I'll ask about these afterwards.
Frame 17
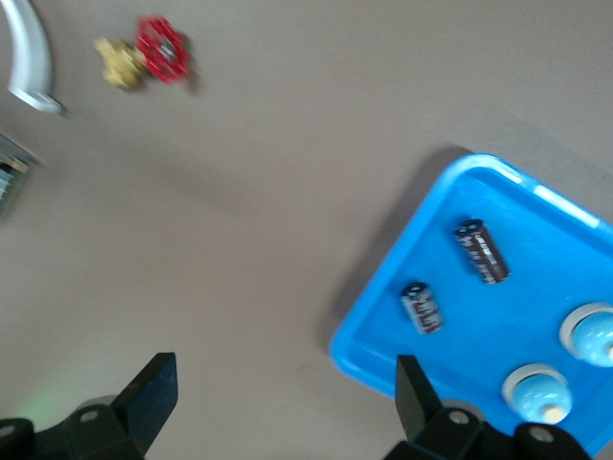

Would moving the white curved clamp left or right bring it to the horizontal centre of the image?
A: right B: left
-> A
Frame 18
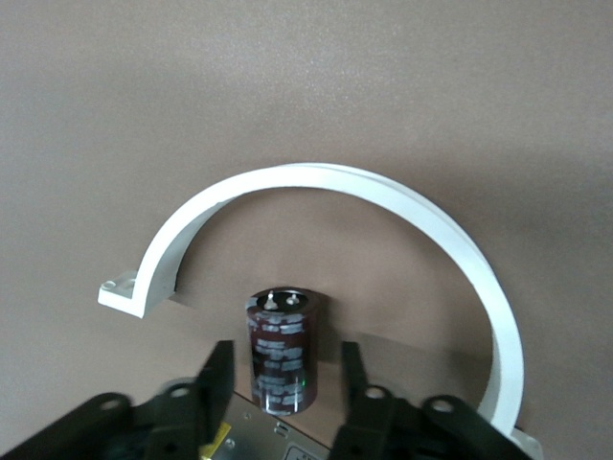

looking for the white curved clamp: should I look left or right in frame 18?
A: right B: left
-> B
